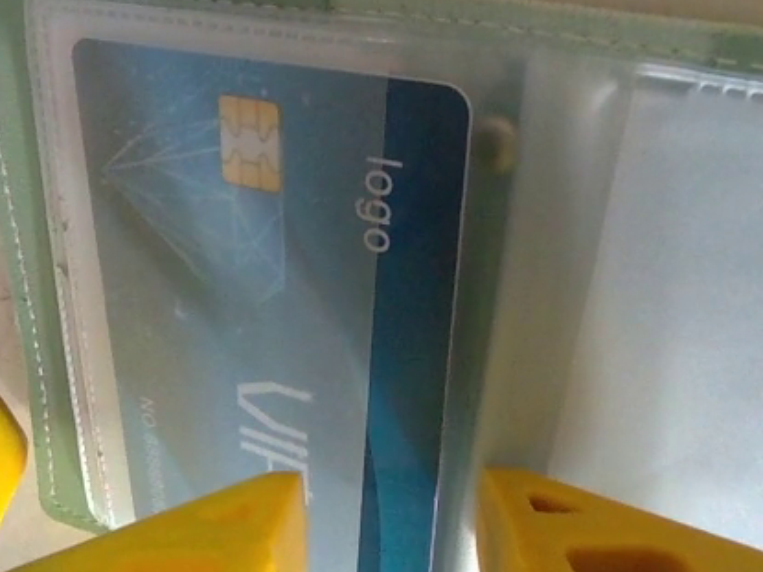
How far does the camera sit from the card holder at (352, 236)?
8.5 centimetres
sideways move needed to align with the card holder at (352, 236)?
Left 0.5 centimetres
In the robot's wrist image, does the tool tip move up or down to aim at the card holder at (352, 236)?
Up
